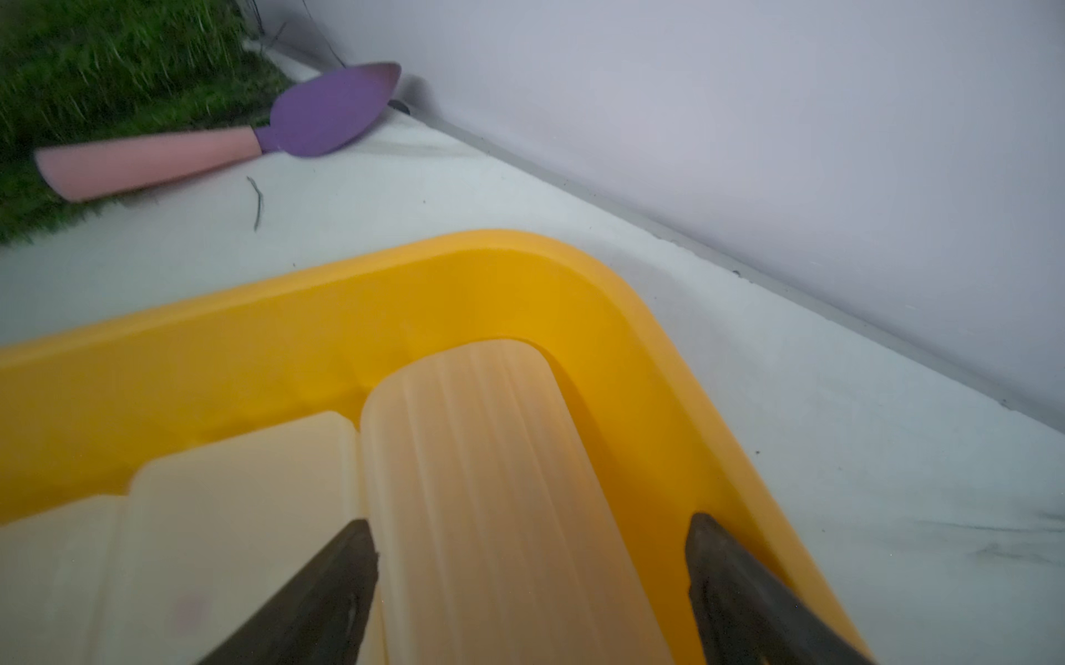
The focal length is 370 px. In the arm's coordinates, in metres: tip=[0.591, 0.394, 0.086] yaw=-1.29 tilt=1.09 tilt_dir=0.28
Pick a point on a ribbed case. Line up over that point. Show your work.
Ribbed case: at (490, 490)
Spot straight below the gripper: (527, 553)
Gap right in the image ≈ -0.013 m
Gap up in the image ≈ 0.017 m
Image right, in the arm's axes = (cos(yaw), sin(yaw)) = (cos(-1.29), sin(-1.29)) = (0.277, -0.961)
Image up, in the arm's axes = (-sin(yaw), cos(yaw)) = (0.961, 0.277)
Move = gap right × image right + gap up × image up = -0.013 × (0.277, -0.961) + 0.017 × (0.961, 0.277) = (0.013, 0.017) m
Target = tip + move = (0.591, 0.394) + (0.013, 0.017) = (0.604, 0.411) m
Distance to move = √(0.013² + 0.017²) = 0.021 m
Lined up already (within 0.02 m)? 0.021 ≥ 0.02, so no
